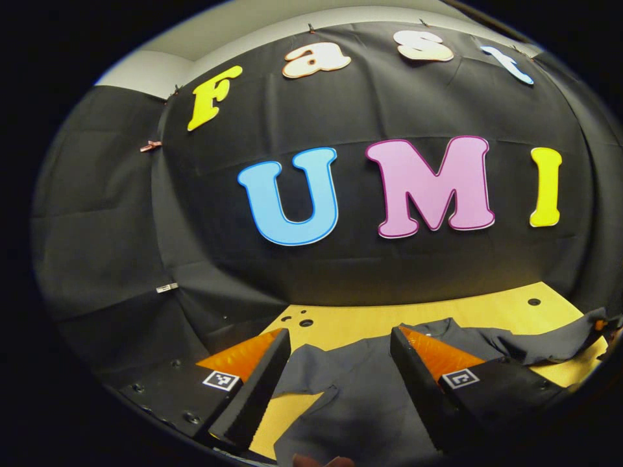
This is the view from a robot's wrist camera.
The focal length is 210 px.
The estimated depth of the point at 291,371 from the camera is 425 millimeters.
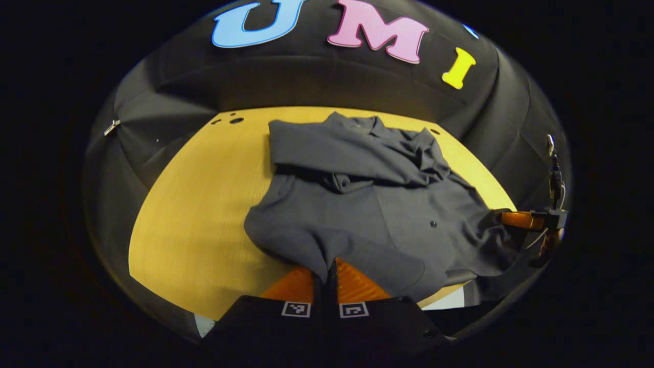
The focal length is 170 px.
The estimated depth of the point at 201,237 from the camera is 188 millimeters.
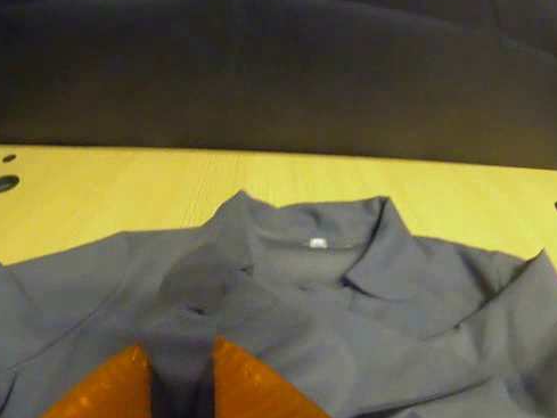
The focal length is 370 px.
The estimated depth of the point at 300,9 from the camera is 346 millimeters.
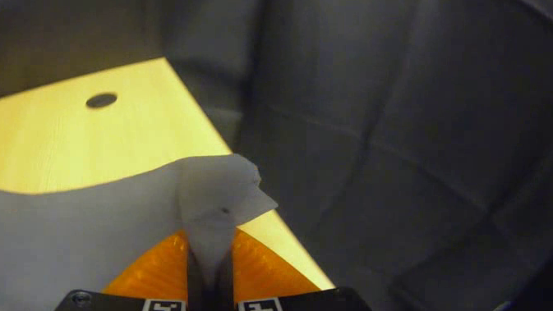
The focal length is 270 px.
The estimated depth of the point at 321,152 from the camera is 467 millimeters.
